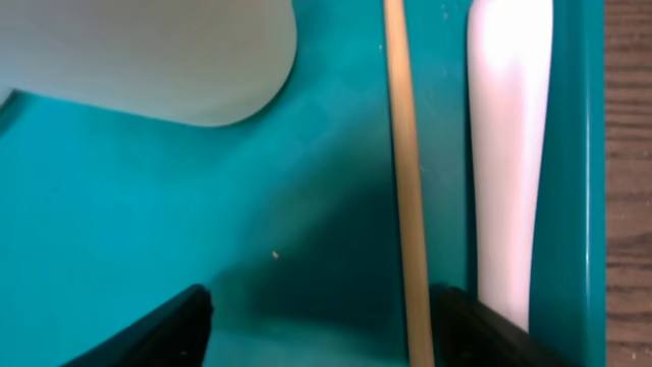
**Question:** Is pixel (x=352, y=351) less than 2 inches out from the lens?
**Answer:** No

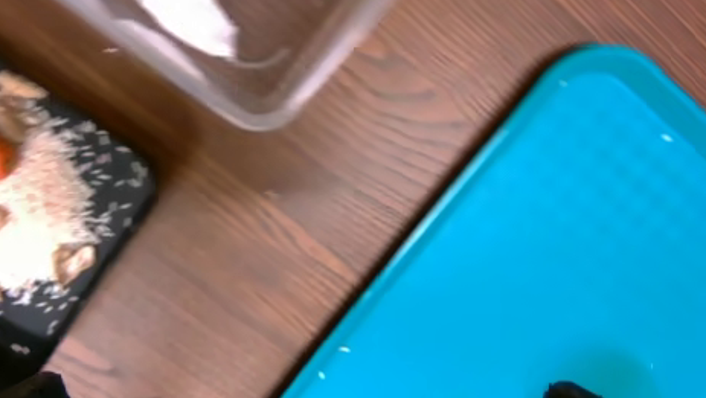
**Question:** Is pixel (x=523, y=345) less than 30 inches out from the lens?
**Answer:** Yes

